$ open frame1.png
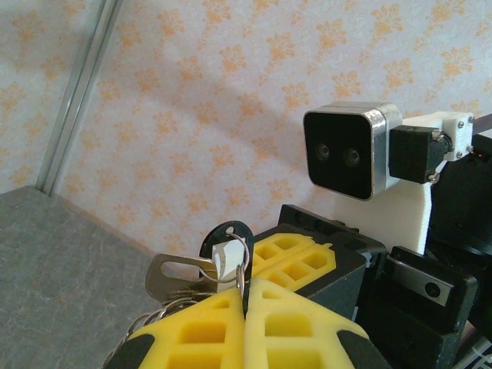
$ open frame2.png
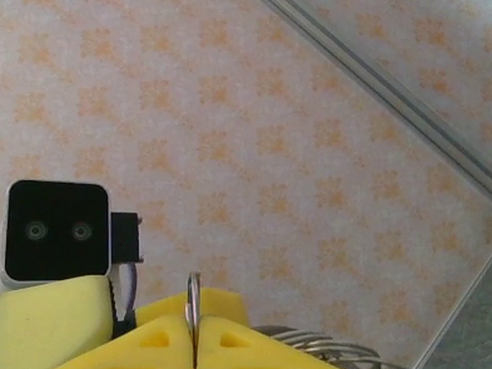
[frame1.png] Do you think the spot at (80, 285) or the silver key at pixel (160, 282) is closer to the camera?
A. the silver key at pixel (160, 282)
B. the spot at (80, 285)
A
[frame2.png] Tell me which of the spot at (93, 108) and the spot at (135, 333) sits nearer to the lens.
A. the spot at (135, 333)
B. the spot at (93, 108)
A
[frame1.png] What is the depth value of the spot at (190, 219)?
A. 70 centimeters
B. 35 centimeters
A
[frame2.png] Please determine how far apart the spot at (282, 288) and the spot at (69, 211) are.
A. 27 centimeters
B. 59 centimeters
B
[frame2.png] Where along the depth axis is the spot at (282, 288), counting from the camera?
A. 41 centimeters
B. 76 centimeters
B
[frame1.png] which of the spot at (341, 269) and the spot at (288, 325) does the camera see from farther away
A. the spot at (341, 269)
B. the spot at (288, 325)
A
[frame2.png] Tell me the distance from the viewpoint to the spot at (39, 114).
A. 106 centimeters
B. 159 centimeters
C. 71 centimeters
C
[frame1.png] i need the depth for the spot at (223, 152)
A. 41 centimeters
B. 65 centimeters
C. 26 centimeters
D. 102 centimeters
B
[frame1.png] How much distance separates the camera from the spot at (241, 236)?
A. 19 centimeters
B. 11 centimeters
B
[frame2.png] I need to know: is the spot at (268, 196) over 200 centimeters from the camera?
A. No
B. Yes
A
